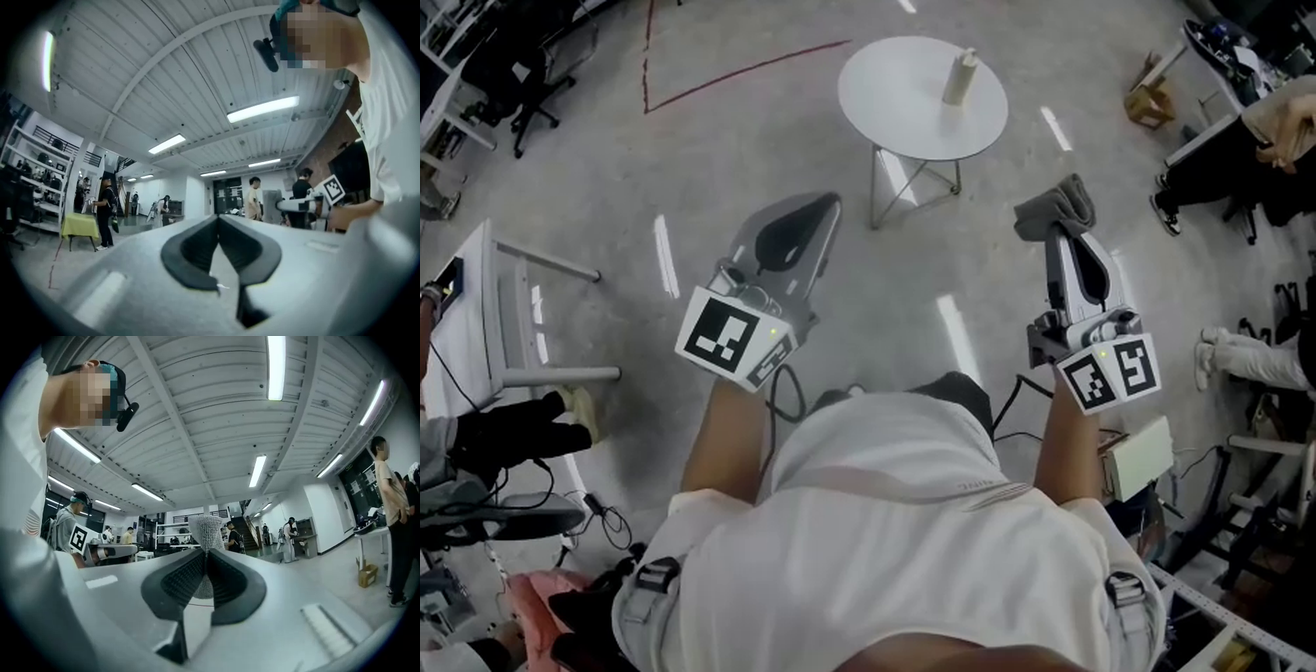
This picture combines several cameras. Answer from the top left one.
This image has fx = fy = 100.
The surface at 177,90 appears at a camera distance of 142 centimeters.
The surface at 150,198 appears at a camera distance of 483 centimeters.
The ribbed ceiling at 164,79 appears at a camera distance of 118 centimeters.
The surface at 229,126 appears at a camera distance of 235 centimeters.
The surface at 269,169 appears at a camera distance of 485 centimeters.
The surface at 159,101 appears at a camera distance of 155 centimeters.
